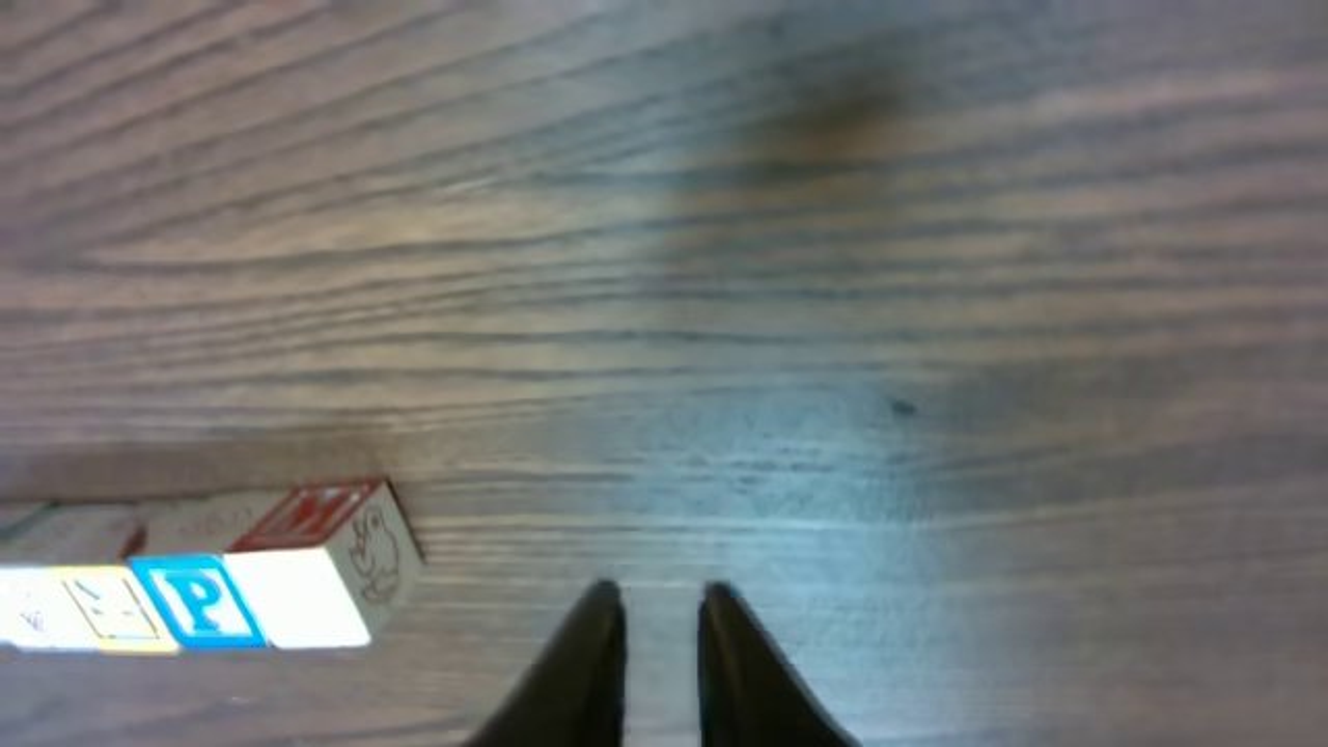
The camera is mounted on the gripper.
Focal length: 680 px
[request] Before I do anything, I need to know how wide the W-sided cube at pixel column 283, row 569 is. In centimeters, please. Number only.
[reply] 4.1
